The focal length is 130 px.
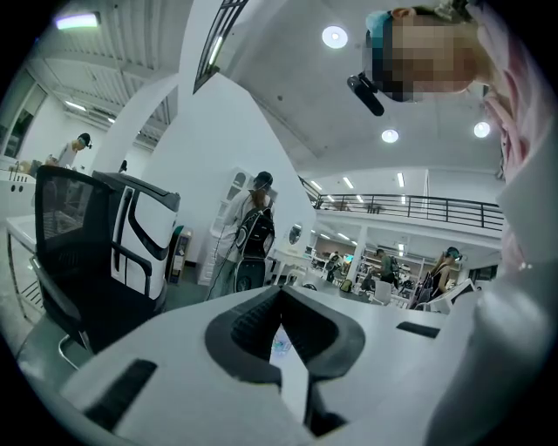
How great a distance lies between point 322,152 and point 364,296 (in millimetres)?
6130

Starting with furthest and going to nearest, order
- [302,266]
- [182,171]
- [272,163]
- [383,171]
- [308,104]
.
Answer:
[383,171] > [308,104] > [302,266] > [272,163] > [182,171]

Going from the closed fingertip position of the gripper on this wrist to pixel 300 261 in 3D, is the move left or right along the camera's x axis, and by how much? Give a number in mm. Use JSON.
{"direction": "right", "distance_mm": 496}

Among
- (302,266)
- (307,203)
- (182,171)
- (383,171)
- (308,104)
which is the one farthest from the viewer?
(383,171)

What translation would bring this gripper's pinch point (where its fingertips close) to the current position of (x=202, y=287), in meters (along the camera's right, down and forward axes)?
(-1.045, 0.853, 1.436)

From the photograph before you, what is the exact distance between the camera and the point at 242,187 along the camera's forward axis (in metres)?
2.166

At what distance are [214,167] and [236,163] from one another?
0.404 metres

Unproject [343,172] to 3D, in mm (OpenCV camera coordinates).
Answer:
(2954, -2214, 5452)

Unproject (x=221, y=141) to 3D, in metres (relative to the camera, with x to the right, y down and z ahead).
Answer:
(-1.002, -1.397, 1.985)

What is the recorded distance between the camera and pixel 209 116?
178.2 centimetres

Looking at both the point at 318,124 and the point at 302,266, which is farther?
the point at 318,124

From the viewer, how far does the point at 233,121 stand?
203.4 centimetres

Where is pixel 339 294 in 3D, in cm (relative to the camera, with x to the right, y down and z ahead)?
(168.8, 204.0, 315.6)

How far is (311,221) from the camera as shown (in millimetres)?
3679

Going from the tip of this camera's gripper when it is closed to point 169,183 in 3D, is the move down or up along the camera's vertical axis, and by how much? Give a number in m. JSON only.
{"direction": "up", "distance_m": 0.633}

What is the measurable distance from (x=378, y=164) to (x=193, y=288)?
6970 millimetres

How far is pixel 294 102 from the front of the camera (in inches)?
156.81

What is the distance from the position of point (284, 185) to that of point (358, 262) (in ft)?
11.597

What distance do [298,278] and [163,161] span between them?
12.292 feet

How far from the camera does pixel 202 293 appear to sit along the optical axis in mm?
1416

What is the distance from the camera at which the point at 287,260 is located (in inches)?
106.47

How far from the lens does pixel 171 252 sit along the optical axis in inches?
53.06

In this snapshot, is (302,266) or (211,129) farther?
(302,266)

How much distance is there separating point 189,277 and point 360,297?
4.091 m

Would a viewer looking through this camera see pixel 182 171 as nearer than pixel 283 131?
Yes

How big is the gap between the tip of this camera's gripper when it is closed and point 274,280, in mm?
2840

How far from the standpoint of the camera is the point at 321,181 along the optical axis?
21.741 ft
